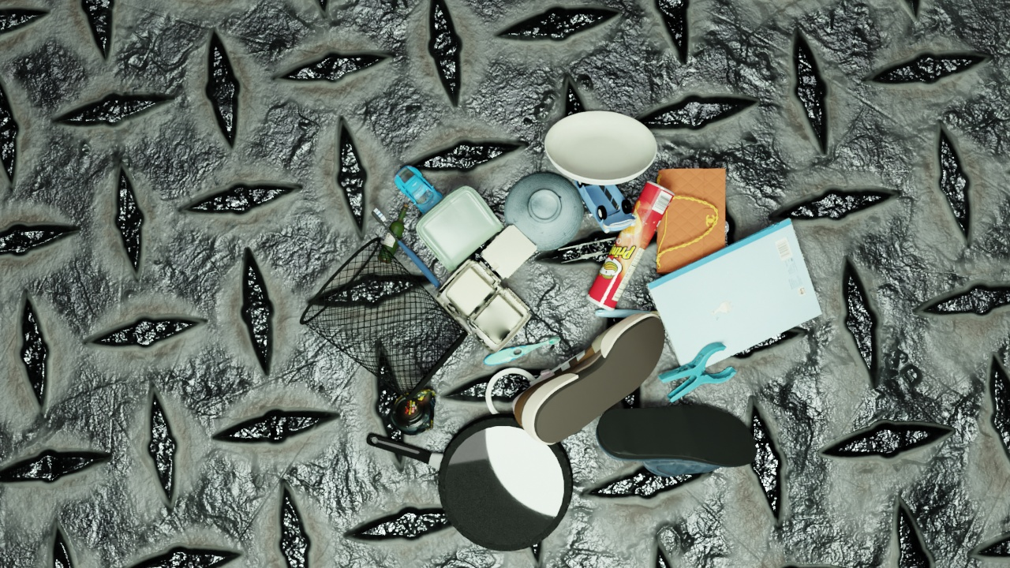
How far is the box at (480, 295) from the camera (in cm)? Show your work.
Edge pixels: (536, 246), (462, 325)
Real span across the view ≈ 18.1 cm
Span in the image = √((536 - 462)² + (325 - 246)²) = 108 px
Focal length ≈ 720 px
Distance = focal length · real span / span in the image = 720 · 18.1 / 108 = 120.7 cm
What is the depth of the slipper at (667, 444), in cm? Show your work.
Edge pixels: (599, 444), (752, 435)
Real span across the view ≈ 24.8 cm
Span in the image = √((752 - 599)² + (444 - 435)²) = 153 px
Distance = focal length · real span / span in the image = 720 · 24.8 / 153 = 116.7 cm
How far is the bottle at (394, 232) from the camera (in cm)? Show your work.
Edge pixels: (404, 203), (384, 261)
Real span across the view ≈ 10.6 cm
Span in the image = √((404 - 384)² + (261 - 203)²) = 61 px
Distance = focal length · real span / span in the image = 720 · 10.6 / 61 = 125.1 cm
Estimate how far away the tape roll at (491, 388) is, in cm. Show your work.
Edge pixels: (487, 409), (530, 373)
Real span across the view ≈ 9.4 cm
Span in the image = √((530 - 487)² + (409 - 373)²) = 56 px
Distance = focal length · real span / span in the image = 720 · 9.4 / 56 = 120.9 cm
